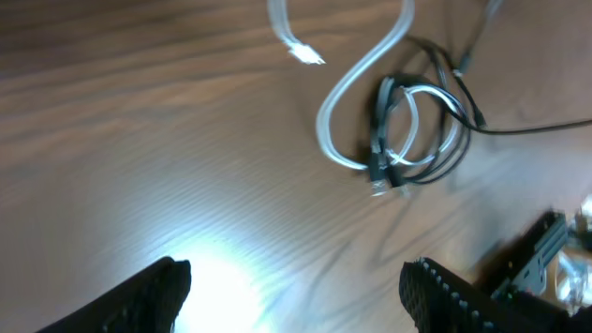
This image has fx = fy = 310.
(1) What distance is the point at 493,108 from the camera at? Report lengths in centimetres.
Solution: 40.5 cm
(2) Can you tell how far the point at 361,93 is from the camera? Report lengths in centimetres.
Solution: 29.7 cm
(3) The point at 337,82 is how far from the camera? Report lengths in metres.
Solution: 0.283 m
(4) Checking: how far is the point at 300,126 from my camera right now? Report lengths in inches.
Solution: 10.6 in
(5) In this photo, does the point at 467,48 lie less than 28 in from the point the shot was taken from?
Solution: Yes
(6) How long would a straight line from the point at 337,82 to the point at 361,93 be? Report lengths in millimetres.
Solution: 29 mm
